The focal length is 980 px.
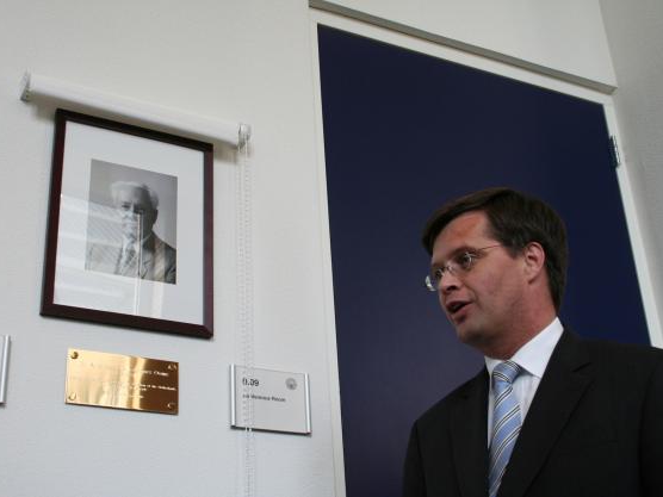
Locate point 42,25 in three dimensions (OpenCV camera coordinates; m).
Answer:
(-0.64, -0.50, 2.20)

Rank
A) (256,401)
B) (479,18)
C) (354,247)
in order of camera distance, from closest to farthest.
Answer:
1. (256,401)
2. (354,247)
3. (479,18)

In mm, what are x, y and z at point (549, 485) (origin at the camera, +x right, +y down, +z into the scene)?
(356, 388, 1605)

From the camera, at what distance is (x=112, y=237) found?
80.8 inches

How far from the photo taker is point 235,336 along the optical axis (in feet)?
6.88

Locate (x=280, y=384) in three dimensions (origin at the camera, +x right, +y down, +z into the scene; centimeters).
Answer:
(-11, 29, 209)

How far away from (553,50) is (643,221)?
2.00 ft

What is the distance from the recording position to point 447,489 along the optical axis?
179 cm

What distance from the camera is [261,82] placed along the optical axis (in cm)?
245

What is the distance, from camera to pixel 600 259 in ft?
9.23

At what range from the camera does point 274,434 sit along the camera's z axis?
6.71 feet

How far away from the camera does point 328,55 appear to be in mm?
2660

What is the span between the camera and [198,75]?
7.73ft

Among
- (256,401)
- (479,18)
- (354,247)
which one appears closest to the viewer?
(256,401)

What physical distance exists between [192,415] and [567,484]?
2.48 ft

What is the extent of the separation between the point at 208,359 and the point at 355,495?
0.44 m

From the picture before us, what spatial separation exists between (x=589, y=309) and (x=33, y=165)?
1523mm

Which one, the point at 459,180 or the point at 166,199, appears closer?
the point at 166,199

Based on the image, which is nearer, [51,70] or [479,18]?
[51,70]

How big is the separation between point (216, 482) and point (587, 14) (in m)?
2.09

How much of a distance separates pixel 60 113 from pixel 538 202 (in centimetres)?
103

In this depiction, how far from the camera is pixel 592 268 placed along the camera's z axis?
109 inches
